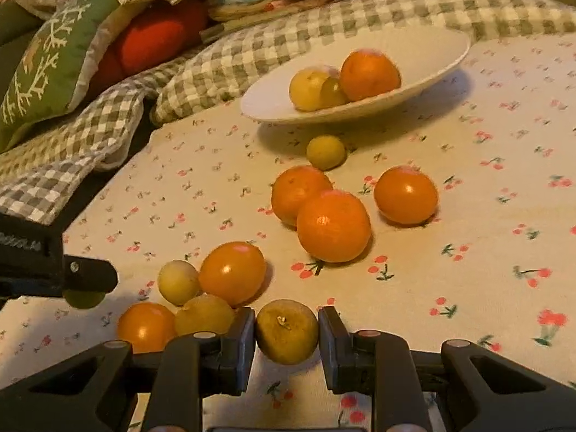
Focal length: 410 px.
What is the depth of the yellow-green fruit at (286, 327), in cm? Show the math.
Actual size ≈ 2.1 cm
Edge pixels: (286, 299), (286, 365)
Size in the image = 365 - 299 = 66 px
Distance = focal length · actual size / size in the image = 410 · 2.1 / 66 = 13.0 cm
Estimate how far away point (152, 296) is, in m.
0.248
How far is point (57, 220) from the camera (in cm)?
40.4
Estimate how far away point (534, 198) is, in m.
0.194
